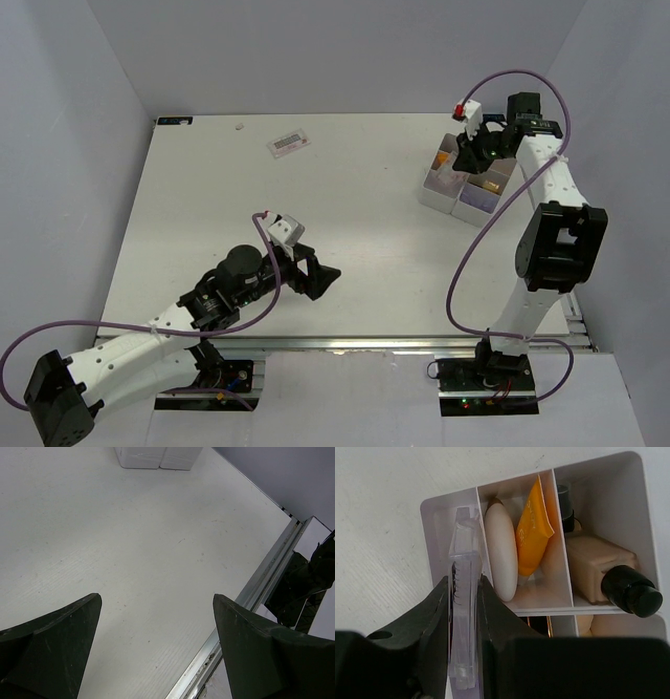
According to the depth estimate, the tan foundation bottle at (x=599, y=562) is 17.8 cm from the camera.
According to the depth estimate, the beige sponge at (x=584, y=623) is 24.3 cm from the camera.
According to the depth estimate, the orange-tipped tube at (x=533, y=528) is 19.7 cm from the camera.
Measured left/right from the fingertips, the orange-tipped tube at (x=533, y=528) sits 4.5 cm to the right.
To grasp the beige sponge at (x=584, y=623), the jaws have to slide right.
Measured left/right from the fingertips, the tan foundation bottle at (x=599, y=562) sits 8.3 cm to the right.
